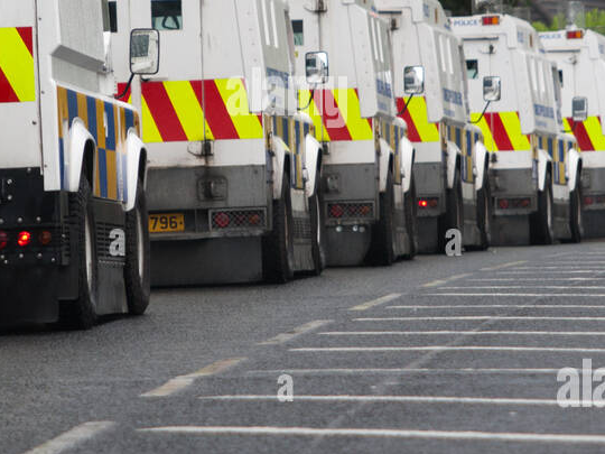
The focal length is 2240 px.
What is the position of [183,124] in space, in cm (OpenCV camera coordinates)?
(-97, -83, 1827)

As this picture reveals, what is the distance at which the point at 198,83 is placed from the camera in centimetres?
1829

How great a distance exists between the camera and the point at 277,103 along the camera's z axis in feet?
62.2

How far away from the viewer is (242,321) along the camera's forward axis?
47.0ft

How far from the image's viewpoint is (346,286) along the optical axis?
18374mm

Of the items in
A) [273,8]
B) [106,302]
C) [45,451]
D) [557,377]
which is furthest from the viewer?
[273,8]

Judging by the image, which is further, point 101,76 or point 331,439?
point 101,76

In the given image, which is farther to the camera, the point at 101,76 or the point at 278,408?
the point at 101,76

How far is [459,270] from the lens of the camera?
68.7ft

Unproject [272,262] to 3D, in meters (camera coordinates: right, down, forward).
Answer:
(-0.25, 0.30, 18.69)

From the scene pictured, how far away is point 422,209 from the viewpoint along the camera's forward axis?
84.2 ft

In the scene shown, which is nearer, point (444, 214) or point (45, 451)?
point (45, 451)

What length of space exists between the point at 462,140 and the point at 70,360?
52.9 feet

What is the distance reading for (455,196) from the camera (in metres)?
26.4

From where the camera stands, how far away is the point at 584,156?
1391 inches

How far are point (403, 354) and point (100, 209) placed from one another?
10.6ft

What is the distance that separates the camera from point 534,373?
10545 millimetres

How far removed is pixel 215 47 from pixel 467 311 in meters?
4.38

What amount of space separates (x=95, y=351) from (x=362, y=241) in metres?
10.5

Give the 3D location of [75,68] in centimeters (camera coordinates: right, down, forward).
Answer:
(-139, -97, 1373)

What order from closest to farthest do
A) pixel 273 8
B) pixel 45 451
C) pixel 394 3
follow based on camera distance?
pixel 45 451 < pixel 273 8 < pixel 394 3

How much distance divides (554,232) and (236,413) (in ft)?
75.1

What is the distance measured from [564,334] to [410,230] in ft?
37.1
